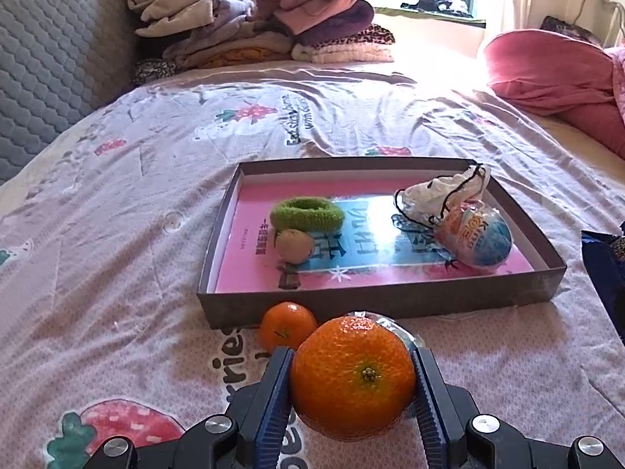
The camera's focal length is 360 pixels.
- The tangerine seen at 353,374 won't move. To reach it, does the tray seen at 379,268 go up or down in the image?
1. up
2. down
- 2. down
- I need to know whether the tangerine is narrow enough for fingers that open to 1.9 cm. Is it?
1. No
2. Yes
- 1. No
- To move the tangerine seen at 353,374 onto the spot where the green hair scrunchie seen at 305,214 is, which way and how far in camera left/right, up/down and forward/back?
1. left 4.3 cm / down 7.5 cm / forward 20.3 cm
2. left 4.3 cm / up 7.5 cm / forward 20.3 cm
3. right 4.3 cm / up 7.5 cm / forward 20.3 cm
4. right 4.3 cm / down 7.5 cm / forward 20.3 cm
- 2. left 4.3 cm / up 7.5 cm / forward 20.3 cm
